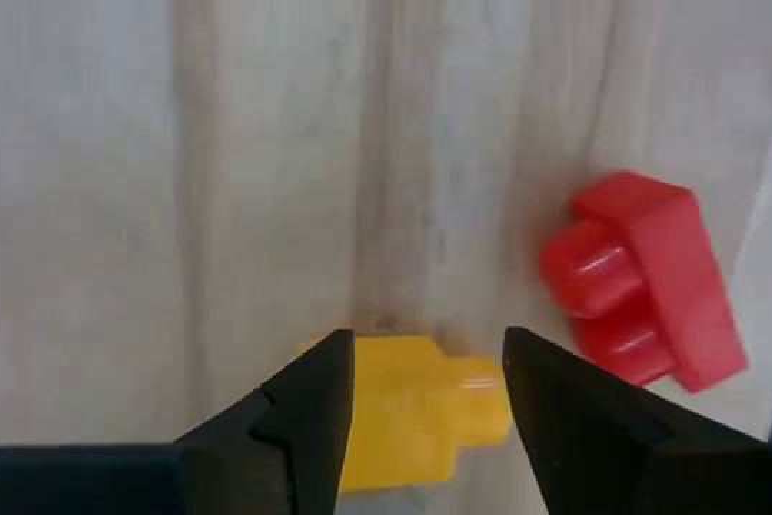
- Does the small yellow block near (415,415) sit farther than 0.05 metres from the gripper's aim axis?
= Nope.
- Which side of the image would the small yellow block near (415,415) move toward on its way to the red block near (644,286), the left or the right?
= right
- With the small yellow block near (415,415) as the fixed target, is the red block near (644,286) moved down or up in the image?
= down
